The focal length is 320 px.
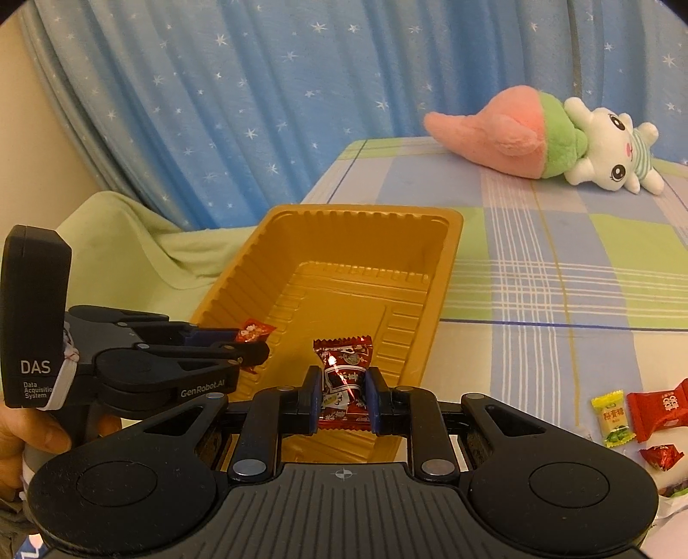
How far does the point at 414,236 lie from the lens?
30.0cm

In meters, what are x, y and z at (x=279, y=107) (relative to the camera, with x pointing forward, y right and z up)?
(0.663, -0.154, 0.454)

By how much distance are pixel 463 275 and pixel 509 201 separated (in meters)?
0.15

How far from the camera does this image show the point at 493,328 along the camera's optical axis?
264mm

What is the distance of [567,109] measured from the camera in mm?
300

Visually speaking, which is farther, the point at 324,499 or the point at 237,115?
the point at 237,115

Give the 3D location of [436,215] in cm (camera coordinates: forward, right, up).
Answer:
(27.8, 8.5, 7.5)

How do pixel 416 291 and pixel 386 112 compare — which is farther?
pixel 386 112

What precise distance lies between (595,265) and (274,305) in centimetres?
36.0

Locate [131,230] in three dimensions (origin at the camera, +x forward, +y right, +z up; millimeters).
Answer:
(910, -725, 229)

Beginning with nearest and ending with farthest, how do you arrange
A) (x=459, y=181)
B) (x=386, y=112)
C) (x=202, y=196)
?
(x=459, y=181), (x=386, y=112), (x=202, y=196)

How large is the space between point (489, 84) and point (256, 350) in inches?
27.06

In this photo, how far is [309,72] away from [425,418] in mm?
717

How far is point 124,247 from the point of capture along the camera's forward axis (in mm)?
895

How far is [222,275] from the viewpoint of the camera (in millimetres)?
305

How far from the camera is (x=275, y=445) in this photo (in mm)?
65

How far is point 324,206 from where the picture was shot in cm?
33.4

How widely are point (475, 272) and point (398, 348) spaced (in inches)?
4.61

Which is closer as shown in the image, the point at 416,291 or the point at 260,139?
the point at 416,291

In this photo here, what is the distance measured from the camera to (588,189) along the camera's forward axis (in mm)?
343

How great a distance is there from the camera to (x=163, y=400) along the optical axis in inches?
5.17

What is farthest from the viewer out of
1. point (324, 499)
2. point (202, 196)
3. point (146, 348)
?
point (202, 196)

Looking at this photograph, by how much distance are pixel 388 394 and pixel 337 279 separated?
0.834 ft
